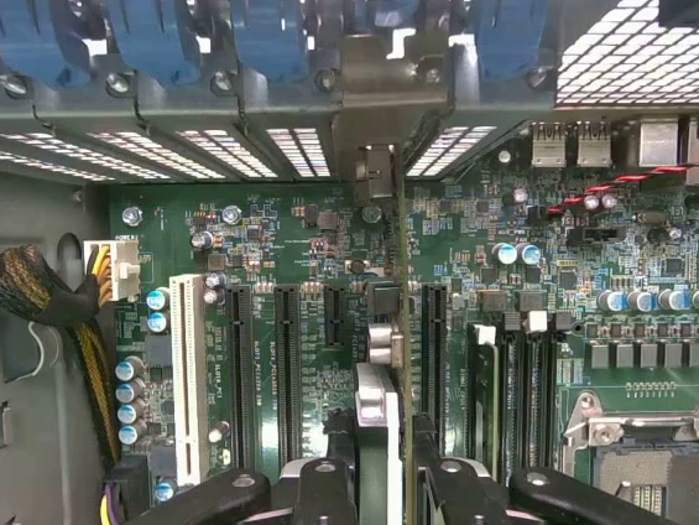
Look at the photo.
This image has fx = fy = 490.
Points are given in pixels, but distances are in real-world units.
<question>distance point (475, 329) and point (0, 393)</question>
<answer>~16.6 cm</answer>
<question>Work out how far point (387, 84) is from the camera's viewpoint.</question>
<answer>~9.7 cm</answer>
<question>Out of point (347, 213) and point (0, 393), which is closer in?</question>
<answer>point (0, 393)</answer>
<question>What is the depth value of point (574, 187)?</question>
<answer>~20.4 cm</answer>
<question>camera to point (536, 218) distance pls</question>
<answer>~20.5 cm</answer>
